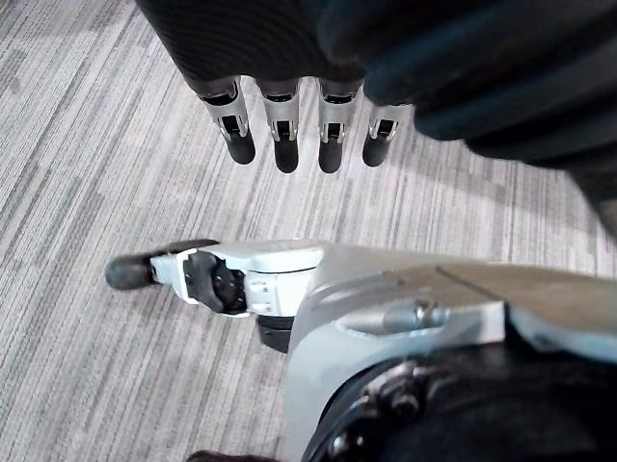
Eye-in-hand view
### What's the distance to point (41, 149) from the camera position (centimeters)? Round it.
I'd say 54 centimeters.

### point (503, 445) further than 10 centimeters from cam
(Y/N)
N

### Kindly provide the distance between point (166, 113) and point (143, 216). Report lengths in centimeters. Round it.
It comes to 21 centimeters.

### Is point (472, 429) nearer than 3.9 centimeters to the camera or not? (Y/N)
N

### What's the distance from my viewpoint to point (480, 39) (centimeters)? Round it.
Roughly 7 centimeters.

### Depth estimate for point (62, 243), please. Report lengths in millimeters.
Around 517 millimeters.

